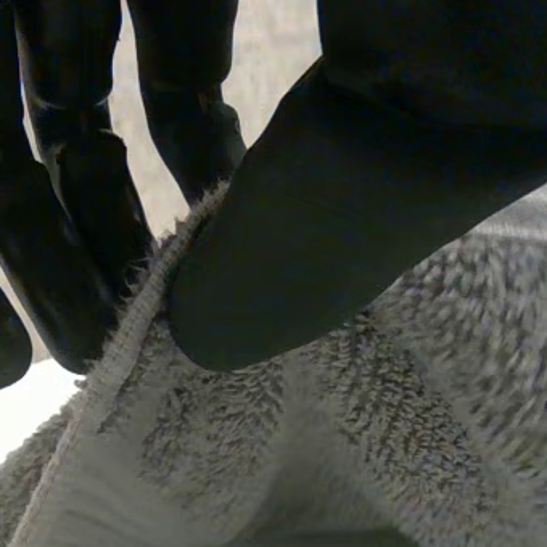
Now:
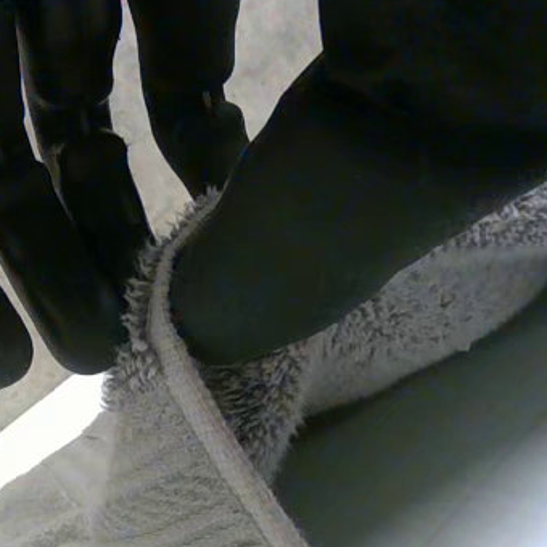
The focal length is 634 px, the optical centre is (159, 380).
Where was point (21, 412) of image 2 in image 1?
out of view
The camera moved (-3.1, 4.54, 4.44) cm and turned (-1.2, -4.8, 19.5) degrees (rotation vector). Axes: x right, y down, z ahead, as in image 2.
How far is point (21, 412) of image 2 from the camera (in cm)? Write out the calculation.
In image 1: out of view, so can't triangulate
Estimated depth ≈ 68.4 cm
